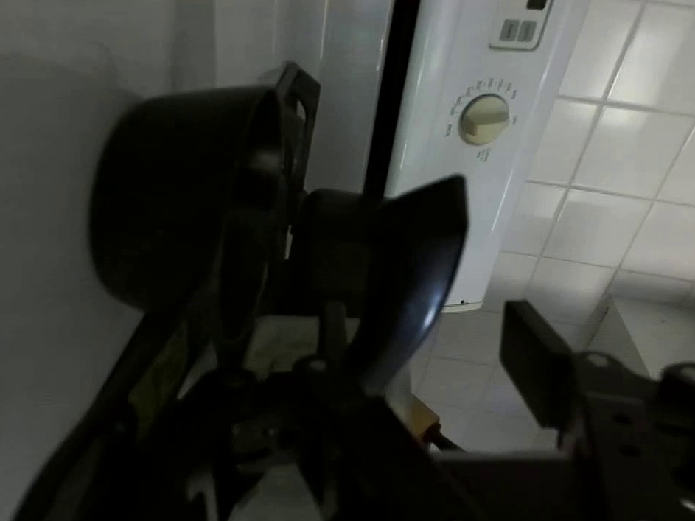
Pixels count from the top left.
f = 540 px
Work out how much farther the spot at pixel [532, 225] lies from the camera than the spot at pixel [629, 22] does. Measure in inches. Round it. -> 6 inches
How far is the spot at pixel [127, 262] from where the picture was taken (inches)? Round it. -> 6 inches
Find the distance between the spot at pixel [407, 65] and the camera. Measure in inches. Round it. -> 21 inches
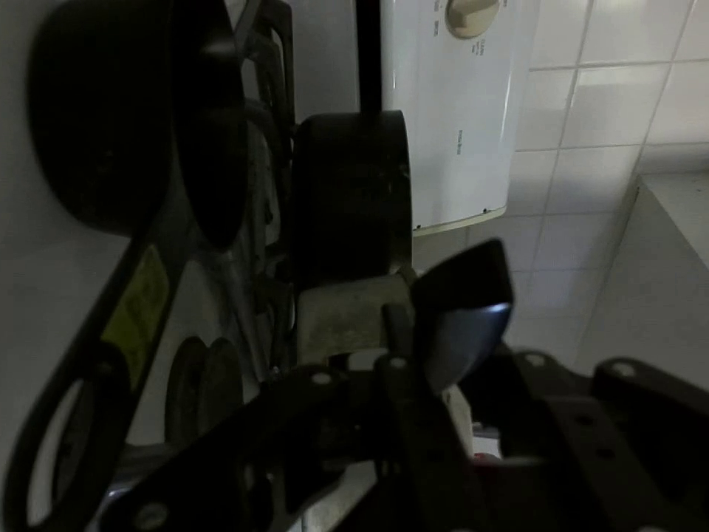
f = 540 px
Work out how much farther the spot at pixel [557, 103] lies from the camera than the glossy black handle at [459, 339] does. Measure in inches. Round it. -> 23 inches
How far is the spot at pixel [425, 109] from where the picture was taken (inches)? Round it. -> 23 inches
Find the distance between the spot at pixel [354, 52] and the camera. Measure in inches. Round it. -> 22 inches
